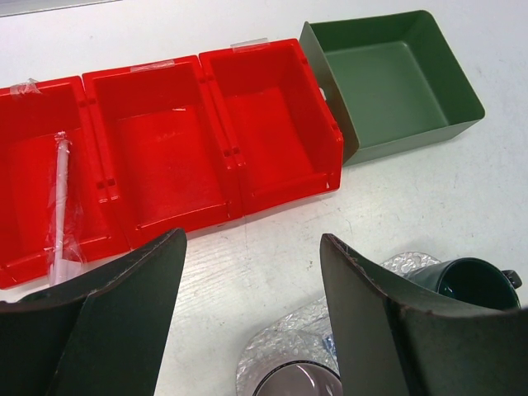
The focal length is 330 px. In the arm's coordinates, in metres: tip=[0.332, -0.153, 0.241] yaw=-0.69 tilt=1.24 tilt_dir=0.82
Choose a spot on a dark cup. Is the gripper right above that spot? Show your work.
Dark cup: at (472, 280)
Where the gripper would land: (226, 286)
Gap right in the image ~ 0.260 m
Gap up in the image ~ 0.006 m
Image right, in the arm's axes = (cos(yaw), sin(yaw)) = (cos(-0.69), sin(-0.69)) = (0.771, -0.637)
Image up, in the arm's axes = (-sin(yaw), cos(yaw)) = (0.637, 0.771)
Move = gap right * image right + gap up * image up = 0.260 * (0.771, -0.637) + 0.006 * (0.637, 0.771) = (0.204, -0.161) m
Goal = tip + move = (0.332, -0.153) + (0.204, -0.161) = (0.536, -0.314) m
Length of the move = sqrt(0.204**2 + (-0.161)**2) = 0.260 m
Lined up (within 0.02 m)? 0.260 >= 0.02, so no
